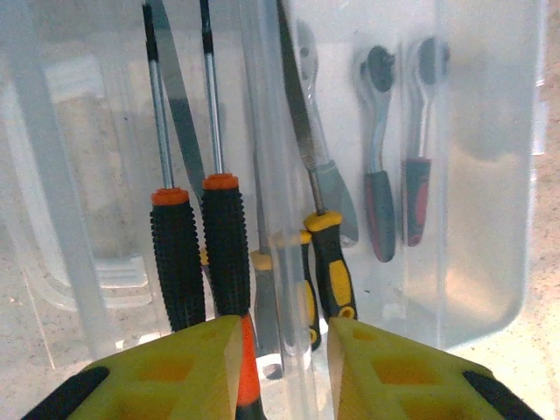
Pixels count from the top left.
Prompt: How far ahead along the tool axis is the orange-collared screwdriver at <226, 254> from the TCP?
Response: 0.7 inches along the approach axis.

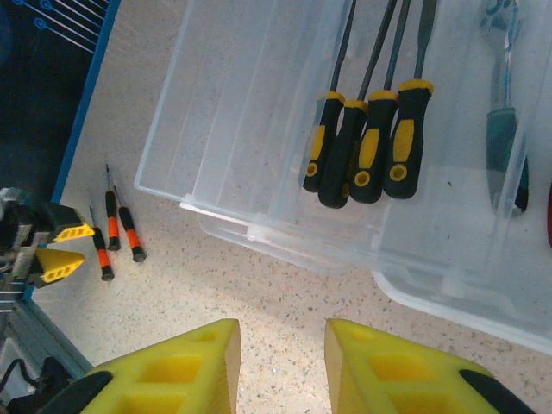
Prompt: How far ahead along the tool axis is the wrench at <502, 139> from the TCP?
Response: 5.2 inches along the approach axis.

